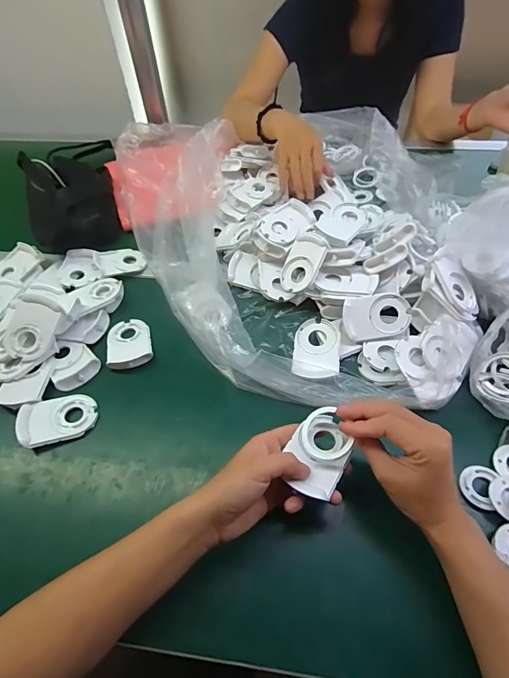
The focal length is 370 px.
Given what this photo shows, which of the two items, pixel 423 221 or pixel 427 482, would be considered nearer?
pixel 427 482

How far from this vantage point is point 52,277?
1.919 ft

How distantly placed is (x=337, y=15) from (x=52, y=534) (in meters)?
1.039

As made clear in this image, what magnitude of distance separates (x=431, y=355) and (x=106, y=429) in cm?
39.6

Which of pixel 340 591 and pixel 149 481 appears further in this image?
pixel 149 481

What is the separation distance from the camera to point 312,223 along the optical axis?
552 millimetres

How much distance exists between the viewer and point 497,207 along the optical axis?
457 millimetres

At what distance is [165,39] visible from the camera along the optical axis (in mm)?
1384

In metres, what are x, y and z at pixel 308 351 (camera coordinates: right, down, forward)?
(0.069, 0.016, 0.479)

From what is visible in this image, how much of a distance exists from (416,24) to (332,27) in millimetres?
172

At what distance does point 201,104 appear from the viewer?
1.524 meters

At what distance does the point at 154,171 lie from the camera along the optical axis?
0.691 meters

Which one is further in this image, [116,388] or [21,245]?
[21,245]

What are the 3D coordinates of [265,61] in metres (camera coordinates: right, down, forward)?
(0.023, -0.610, 0.812)

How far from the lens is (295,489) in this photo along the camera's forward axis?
335mm

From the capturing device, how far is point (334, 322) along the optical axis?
513mm

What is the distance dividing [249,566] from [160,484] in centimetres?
12.2

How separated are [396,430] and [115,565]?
0.830 feet

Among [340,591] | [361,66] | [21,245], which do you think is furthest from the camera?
[361,66]

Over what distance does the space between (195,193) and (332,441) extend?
1.490 ft

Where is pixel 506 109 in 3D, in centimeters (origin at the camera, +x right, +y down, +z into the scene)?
(42.3, -38.4, 62.0)

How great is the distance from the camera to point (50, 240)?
58.6 cm

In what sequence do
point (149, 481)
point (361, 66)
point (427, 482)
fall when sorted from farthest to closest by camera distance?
point (361, 66) > point (149, 481) > point (427, 482)
